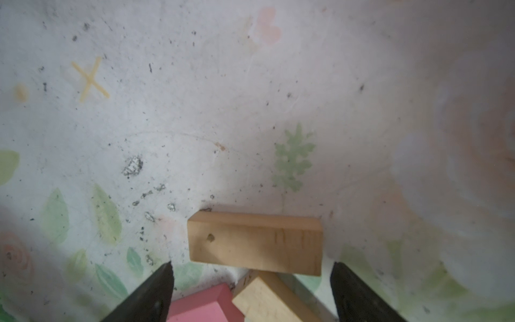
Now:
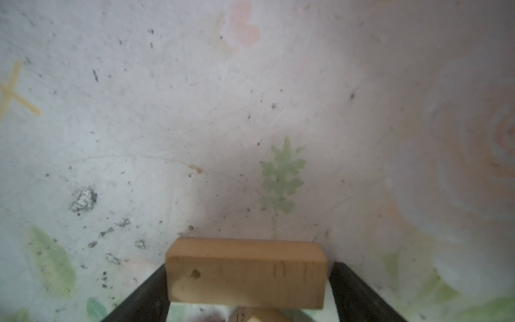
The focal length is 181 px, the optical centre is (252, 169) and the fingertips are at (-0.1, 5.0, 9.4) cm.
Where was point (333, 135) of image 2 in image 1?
[341, 123]
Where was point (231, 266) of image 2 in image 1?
[239, 231]
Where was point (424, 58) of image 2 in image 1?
[435, 54]
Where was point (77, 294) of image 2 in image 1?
[121, 243]
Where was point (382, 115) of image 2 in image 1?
[391, 106]
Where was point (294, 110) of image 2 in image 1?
[307, 99]
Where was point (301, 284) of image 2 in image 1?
[299, 251]
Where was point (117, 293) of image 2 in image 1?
[150, 246]
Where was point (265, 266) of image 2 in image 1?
[268, 233]
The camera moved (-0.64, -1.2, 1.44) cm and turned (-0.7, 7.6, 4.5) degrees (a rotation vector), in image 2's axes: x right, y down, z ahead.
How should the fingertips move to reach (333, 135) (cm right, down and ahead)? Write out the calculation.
Match in image 1: (341, 123)
Lens distortion: small
Corrected for the turn = (341, 123) rotated by (0.7, -7.6, -4.5) degrees = (309, 117)
Disparity in x = 309 - 333 = -24 px
Pixels from centre = 309 - 252 = 57 px
Depth = (focal length × move right - pixels from centre × move ahead) / disparity = (181 × (-0.64) - 57 × 1.44) / (-24) = (-115.84 - 82.08) / (-24) = -197.92 / (-24) = 8.2 cm
Right of the camera = (x - centre x) × depth / focal length = (333 - 252) × 8.2 / 181 = 3.7 cm
Down from the camera = (y - centre y) × depth / focal length = (135 - 169) × 8.2 / 181 = -1.5 cm
From the fingertips = (right, down, depth) - fingertips = (3.7, -1.5, 8.2) - (-0.1, 5.0, 9.4) = (3.8, -6.5, -1.2) cm
If I closed now, would that point be between the fingertips? no
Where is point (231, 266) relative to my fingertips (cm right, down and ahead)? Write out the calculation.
Match in image 1: (239, 231)
Lens distortion: small
Corrected for the turn = (239, 231) rotated by (0.7, -7.6, -4.5) degrees = (220, 231)
Disparity in y = 231 - 266 = -35 px
Pixels from centre = 231 - 169 = 62 px
Depth = (focal length × move down - pixels from centre × move ahead) / disparity = (181 × (-1.2) - 62 × 1.44) / (-35) = (-217.2 - 89.28) / (-35) = -306.48 / (-35) = 8.8 cm
Right of the camera ≈ -1.0 cm
Down from the camera ≈ 4.4 cm
From the fingertips = (right, down, depth) - fingertips = (-1.0, 4.4, 8.8) - (-0.1, 5.0, 9.4) = (-0.9, -0.6, -0.6) cm
If I closed now, would that point be between the fingertips? yes
